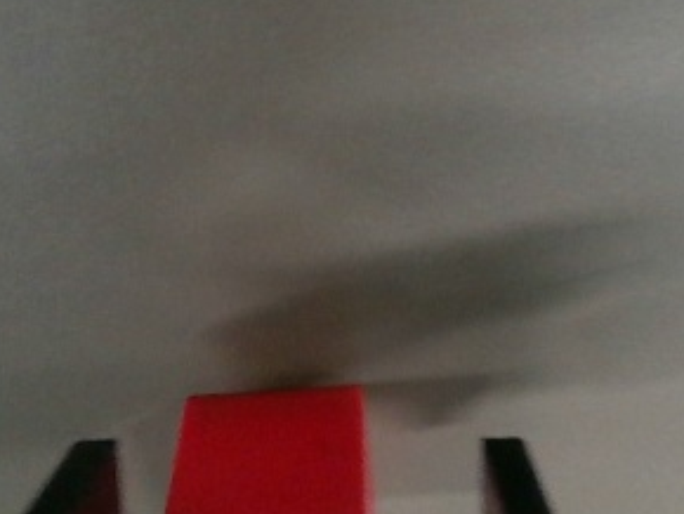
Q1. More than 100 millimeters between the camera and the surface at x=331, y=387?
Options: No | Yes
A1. Yes

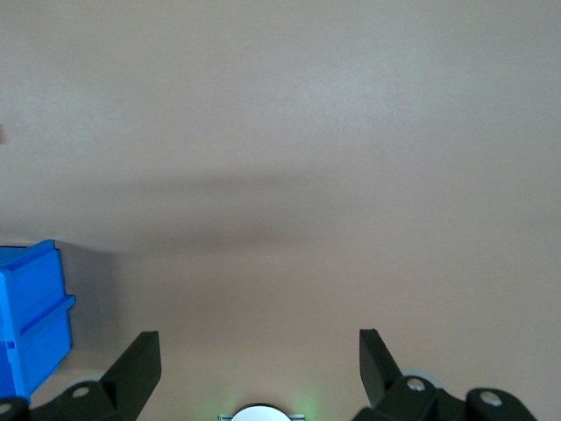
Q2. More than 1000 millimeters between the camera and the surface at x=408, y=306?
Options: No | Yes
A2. No

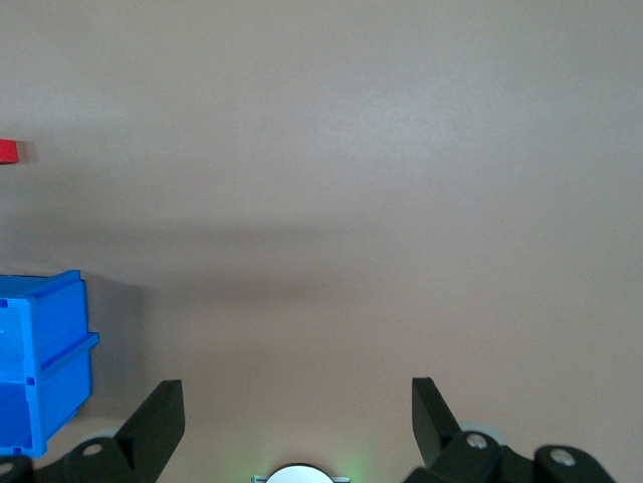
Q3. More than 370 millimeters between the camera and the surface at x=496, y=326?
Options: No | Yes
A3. Yes

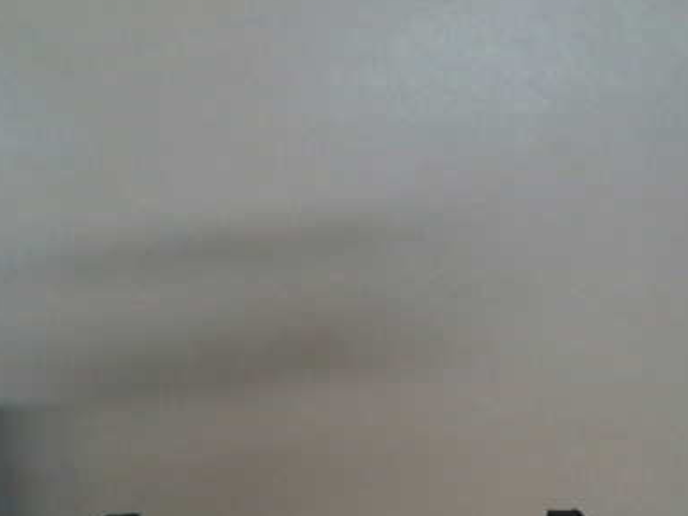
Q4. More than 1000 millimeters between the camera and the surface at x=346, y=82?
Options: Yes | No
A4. No

